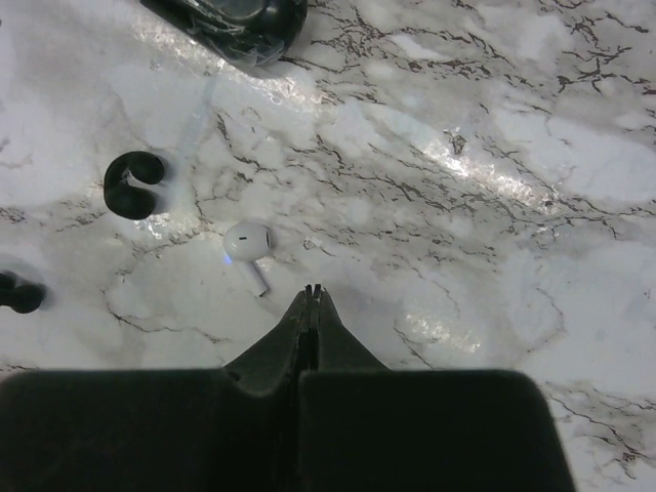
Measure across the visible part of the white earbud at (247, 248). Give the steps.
Actual size: about 2.5 cm
Edges: (247, 222), (247, 281)
Apparent size = 281 - 222 = 59 px
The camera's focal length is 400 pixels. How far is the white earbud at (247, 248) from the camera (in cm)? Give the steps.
Depth = focal length * actual size / apparent size = 400 * 2.5 / 59 = 16.9 cm
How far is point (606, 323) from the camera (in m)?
0.165
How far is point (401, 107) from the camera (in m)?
0.151
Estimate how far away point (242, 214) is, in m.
0.164
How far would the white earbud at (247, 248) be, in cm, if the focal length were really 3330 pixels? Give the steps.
Depth = focal length * actual size / apparent size = 3330 * 2.5 / 59 = 141.1 cm
